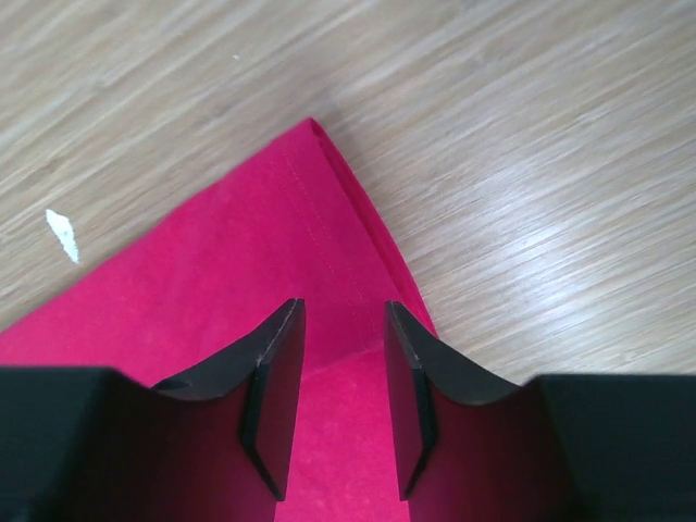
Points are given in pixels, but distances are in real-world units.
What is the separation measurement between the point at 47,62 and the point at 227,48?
0.089m

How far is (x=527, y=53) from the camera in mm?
169

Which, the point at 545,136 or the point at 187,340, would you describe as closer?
the point at 545,136

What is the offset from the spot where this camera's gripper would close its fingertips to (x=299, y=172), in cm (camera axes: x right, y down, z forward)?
(-1.9, -5.6, 3.3)

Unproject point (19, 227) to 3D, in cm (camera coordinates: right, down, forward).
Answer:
(-16.9, -1.7, 21.5)

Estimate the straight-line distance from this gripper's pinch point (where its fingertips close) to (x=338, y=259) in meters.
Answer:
0.043

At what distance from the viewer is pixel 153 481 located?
0.042 m

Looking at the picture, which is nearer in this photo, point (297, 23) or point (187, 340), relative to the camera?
point (297, 23)

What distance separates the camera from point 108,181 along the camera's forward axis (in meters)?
0.204

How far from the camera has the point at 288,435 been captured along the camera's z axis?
0.367 ft

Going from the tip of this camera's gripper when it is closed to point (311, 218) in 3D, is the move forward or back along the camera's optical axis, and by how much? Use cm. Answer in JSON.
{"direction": "forward", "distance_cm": 3.7}

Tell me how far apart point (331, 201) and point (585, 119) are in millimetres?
109

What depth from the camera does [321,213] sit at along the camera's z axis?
0.185 metres

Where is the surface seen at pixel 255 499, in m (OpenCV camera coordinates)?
(-0.018, 0.045, 0.079)

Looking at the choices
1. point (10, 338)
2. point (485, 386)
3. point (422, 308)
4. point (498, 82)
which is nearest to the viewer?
point (485, 386)

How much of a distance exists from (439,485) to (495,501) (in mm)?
25

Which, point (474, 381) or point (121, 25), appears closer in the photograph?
point (474, 381)

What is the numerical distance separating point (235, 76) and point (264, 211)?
6.1 cm

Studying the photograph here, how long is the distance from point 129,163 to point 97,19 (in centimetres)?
6.4

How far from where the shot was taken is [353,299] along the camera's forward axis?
0.190 meters

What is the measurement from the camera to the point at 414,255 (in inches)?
7.51

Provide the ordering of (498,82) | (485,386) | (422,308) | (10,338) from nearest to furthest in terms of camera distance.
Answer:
(485,386)
(498,82)
(422,308)
(10,338)

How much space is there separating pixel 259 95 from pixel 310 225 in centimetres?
6.2

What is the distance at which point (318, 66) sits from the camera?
0.181m

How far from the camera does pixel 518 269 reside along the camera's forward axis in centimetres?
18.6

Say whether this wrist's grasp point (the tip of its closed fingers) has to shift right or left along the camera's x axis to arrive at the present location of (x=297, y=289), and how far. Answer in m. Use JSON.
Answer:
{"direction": "left", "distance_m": 0.021}

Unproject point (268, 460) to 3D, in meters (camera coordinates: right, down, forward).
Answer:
(-0.015, 0.037, 0.079)
